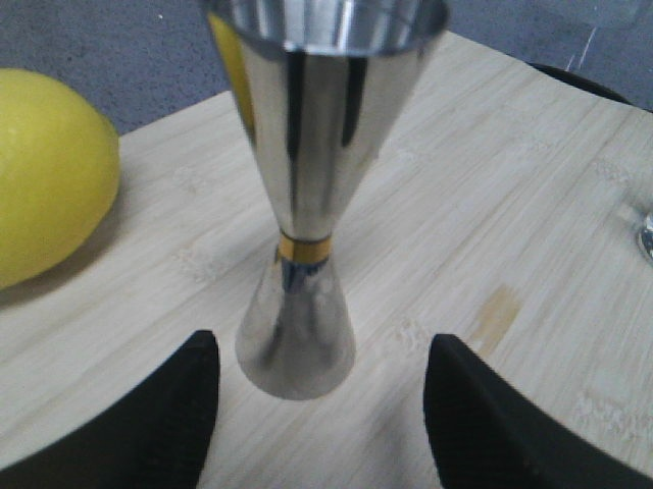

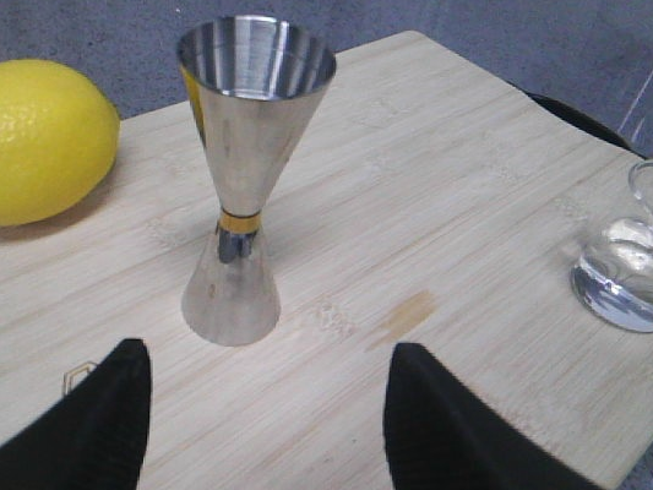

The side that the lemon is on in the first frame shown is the left.
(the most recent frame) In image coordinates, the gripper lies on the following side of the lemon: right.
